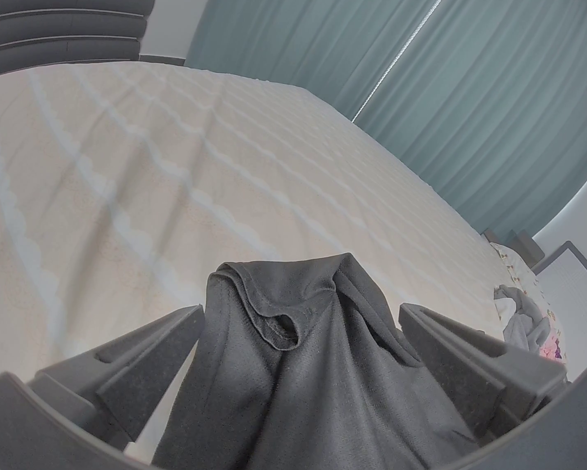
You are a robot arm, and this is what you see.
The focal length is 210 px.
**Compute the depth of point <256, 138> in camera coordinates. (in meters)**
0.317 m

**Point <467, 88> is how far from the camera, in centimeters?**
85.0 cm

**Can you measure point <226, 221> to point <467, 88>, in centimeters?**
154.5 cm

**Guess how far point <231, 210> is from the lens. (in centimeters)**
20.0 cm

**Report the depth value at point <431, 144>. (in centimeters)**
113.1 cm

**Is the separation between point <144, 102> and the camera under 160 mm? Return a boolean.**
false

